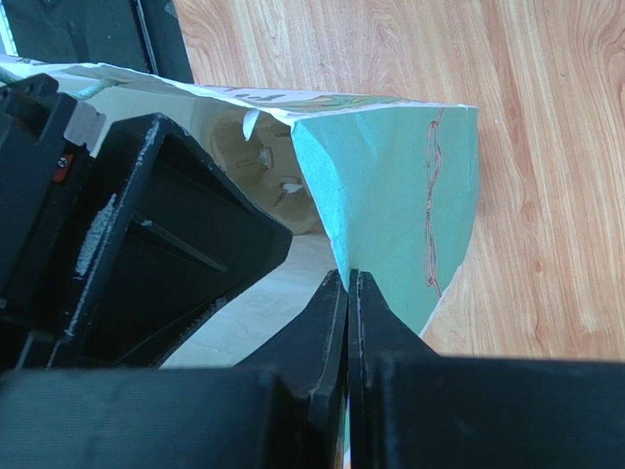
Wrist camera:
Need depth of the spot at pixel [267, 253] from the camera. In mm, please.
That's 167 millimeters.

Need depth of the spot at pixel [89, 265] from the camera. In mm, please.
That's 104 millimeters.

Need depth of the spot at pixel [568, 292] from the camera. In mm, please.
That's 412 millimeters.

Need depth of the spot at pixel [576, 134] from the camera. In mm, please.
That's 391 millimeters.

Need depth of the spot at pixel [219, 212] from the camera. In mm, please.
That's 149 millimeters.

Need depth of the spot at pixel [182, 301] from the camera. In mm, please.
That's 140 millimeters.

